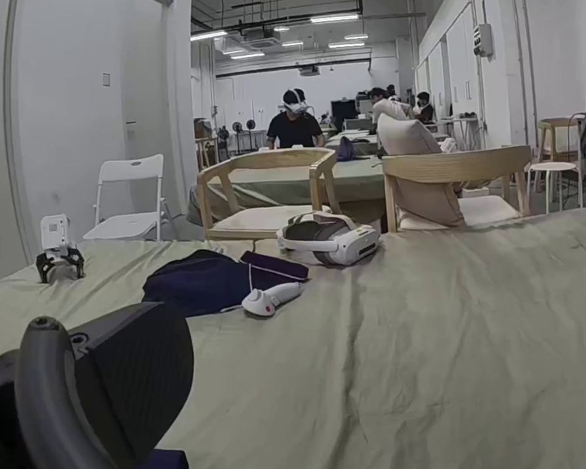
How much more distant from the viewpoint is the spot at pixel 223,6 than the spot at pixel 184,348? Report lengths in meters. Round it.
Estimated 7.1 m.
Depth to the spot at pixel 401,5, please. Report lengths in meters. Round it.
6.3 m.
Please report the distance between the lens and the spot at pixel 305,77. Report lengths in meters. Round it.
It's about 6.7 m away.
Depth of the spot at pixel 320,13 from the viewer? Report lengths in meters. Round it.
It's 6.8 m away.
